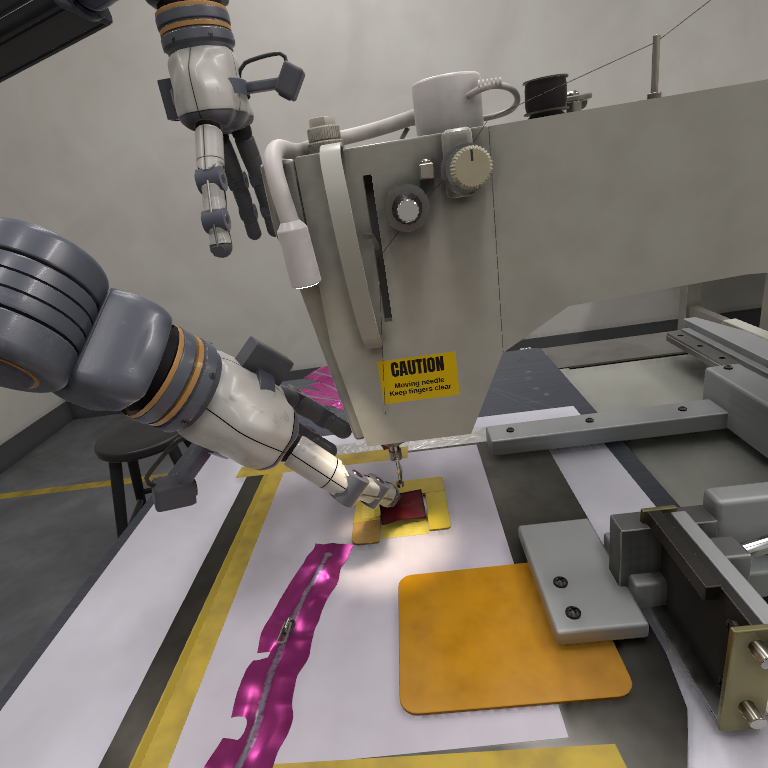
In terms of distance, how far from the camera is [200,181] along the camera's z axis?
1.335ft

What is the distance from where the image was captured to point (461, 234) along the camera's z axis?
29.3 cm

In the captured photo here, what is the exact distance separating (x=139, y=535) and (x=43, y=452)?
274.7cm

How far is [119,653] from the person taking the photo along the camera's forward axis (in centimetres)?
30.7

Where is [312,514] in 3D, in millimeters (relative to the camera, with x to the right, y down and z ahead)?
(-58, 105, 408)

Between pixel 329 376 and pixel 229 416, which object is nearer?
pixel 229 416

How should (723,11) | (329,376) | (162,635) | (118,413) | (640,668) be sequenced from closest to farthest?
1. (640,668)
2. (162,635)
3. (329,376)
4. (723,11)
5. (118,413)

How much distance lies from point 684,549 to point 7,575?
6.989 ft

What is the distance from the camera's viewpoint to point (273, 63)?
2.346 meters

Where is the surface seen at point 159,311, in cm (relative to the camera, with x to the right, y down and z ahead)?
(-12.2, -3.9, 27.3)

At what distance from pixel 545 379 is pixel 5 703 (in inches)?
21.23

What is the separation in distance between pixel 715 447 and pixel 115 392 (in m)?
0.450

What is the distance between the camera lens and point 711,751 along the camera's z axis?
0.212 m

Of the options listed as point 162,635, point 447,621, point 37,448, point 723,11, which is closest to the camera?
point 447,621

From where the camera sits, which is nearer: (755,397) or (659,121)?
(659,121)

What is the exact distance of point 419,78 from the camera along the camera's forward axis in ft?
7.737

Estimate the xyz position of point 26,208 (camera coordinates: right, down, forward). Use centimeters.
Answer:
(-184.4, -90.5, 260.6)

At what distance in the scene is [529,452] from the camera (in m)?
0.446

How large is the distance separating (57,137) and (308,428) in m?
2.846

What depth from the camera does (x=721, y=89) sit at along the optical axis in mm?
259

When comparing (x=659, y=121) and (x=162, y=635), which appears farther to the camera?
(x=162, y=635)

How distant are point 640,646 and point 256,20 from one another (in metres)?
2.787

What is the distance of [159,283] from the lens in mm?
2739
